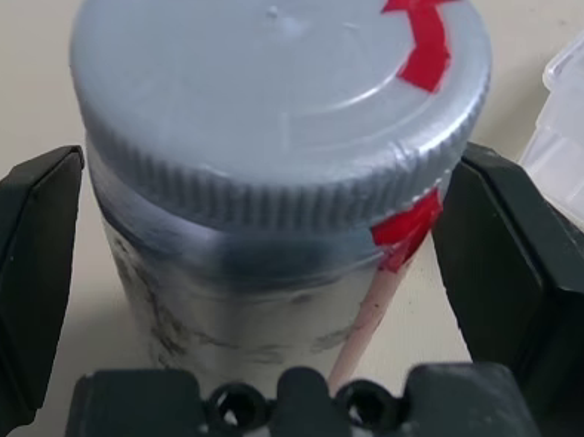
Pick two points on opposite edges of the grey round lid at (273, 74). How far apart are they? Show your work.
Actual size ~ 4.5 cm
Endpoints: (73, 74), (488, 74)
Size in the image = 488 - 73 = 415 px
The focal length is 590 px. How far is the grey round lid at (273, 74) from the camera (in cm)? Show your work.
Distance = focal length * actual size / size in the image = 590 * 4.5 / 415 = 6.4 cm
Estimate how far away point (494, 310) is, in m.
0.09
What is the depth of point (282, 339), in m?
0.08
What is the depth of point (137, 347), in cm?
15.3
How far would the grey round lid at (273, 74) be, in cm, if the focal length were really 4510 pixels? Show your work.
Distance = focal length * actual size / size in the image = 4510 * 4.5 / 415 = 48.9 cm
